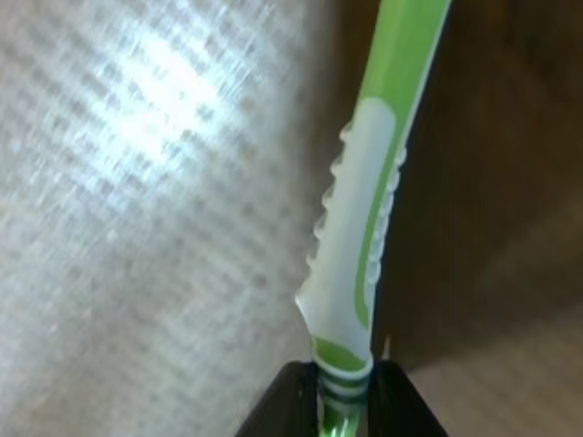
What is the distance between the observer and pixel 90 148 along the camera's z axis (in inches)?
3.50

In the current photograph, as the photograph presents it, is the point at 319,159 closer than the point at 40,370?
Yes

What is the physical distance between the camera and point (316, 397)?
0.090m

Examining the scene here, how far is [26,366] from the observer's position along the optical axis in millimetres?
116

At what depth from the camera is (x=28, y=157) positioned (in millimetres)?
91

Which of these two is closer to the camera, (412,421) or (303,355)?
(412,421)

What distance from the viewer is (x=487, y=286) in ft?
0.298

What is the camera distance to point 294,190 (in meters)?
0.087

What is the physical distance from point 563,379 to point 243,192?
0.205 ft

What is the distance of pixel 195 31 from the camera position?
0.253 ft

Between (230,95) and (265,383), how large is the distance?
0.054 metres

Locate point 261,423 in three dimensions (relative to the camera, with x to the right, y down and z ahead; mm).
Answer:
(-4, 26, 78)

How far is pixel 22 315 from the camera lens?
110mm

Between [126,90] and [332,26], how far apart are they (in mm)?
30

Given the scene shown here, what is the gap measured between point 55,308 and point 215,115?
4.9cm

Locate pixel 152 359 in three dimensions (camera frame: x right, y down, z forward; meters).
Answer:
(-0.025, 0.025, 0.110)

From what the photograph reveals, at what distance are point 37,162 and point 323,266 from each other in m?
0.046

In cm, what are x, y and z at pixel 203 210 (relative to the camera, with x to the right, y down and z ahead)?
(-1.3, -0.1, 9.2)

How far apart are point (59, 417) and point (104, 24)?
8.2 centimetres

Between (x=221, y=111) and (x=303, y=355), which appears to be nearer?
(x=221, y=111)

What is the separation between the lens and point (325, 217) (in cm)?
8.8
